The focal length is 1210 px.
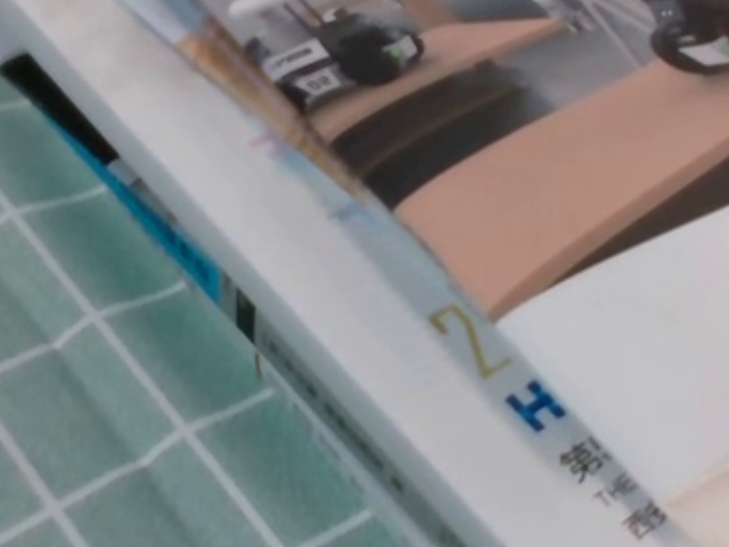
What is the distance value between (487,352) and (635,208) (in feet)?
0.137

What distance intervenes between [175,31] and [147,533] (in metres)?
0.114

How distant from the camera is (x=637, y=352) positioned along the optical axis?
0.212m

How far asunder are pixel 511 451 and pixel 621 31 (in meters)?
0.109

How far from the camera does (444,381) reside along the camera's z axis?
0.728 ft

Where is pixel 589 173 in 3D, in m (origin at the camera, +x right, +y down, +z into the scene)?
(0.045, -0.020, 0.240)

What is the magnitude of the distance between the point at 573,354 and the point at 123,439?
0.415 feet

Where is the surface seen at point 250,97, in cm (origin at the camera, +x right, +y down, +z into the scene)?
(-2.4, -3.7, 26.2)

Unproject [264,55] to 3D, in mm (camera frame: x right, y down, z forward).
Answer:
(-21, -45, 256)

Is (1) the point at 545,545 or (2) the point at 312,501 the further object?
(2) the point at 312,501

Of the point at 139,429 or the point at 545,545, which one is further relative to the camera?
the point at 139,429

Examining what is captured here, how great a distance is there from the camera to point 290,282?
235mm

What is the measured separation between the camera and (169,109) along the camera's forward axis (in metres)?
0.264

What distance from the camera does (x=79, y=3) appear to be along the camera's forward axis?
11.41 inches

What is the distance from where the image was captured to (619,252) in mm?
227

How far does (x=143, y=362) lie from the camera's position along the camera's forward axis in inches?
12.00

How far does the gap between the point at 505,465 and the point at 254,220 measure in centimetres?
7.3

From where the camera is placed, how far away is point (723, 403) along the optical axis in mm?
206

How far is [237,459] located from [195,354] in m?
0.032

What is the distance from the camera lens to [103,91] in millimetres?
271

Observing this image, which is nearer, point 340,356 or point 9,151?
point 340,356
